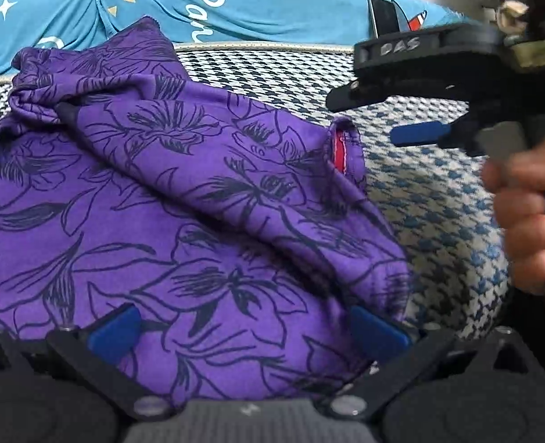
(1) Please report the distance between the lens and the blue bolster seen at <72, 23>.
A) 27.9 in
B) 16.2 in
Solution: B
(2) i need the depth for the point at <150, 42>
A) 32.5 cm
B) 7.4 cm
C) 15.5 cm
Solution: A
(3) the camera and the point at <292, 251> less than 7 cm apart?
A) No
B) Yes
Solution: A
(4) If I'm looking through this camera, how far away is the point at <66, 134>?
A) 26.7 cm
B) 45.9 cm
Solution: A
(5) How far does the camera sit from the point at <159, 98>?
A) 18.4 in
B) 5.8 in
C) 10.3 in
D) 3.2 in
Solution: C
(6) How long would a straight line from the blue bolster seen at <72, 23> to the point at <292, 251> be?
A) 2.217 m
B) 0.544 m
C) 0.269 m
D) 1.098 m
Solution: B
